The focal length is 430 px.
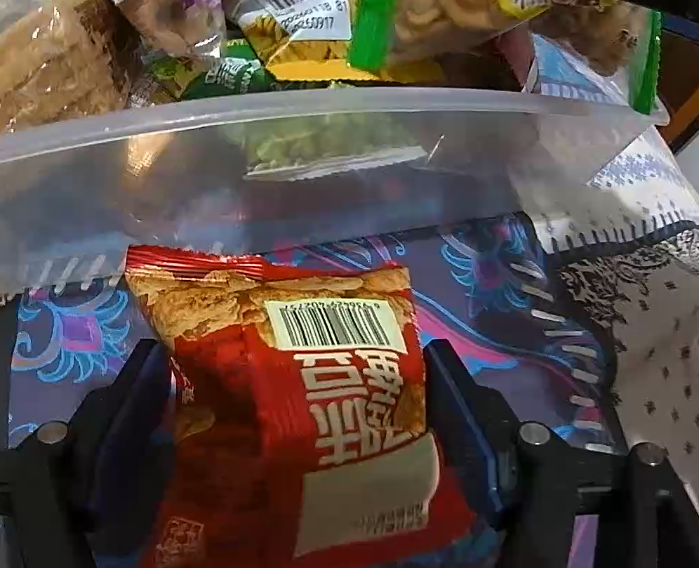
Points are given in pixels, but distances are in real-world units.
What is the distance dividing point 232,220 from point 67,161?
0.163 feet

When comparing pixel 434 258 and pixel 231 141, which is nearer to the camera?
pixel 231 141

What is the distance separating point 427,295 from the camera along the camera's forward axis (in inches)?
5.60

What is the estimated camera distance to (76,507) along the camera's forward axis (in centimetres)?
5.3

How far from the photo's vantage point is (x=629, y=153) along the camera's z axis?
0.22 meters

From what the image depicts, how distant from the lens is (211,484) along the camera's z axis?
0.272ft

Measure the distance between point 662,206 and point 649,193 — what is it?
0.037 feet

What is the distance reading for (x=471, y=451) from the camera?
79 millimetres

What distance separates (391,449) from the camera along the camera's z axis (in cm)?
9.1

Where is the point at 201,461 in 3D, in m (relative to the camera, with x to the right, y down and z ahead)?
(-0.031, 0.040, 0.085)

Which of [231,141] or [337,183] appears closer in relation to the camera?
[231,141]

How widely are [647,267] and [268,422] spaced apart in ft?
0.63

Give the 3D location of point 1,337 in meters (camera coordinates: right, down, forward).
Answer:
(-0.108, 0.021, 0.103)

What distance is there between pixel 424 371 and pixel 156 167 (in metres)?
0.08

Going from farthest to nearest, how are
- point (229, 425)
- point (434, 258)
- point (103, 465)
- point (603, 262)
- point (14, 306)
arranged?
point (603, 262) → point (434, 258) → point (14, 306) → point (229, 425) → point (103, 465)

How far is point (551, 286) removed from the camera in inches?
6.26

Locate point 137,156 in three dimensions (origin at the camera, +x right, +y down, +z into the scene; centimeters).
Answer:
(-4.0, -2.4, 7.3)

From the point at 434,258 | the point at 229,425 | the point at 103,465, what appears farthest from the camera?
the point at 434,258

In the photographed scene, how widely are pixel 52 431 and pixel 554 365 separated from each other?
148 millimetres

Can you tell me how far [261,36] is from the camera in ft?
0.34

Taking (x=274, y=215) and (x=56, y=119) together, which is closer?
(x=56, y=119)

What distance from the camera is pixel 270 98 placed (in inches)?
2.94
